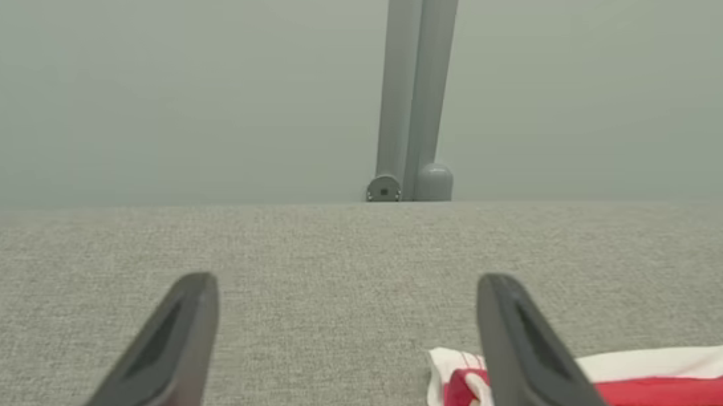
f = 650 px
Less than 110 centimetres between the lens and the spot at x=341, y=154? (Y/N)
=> Y
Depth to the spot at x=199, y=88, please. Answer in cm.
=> Around 61.3 centimetres
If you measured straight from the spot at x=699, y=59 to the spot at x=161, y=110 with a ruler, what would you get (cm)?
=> Around 54.6 centimetres
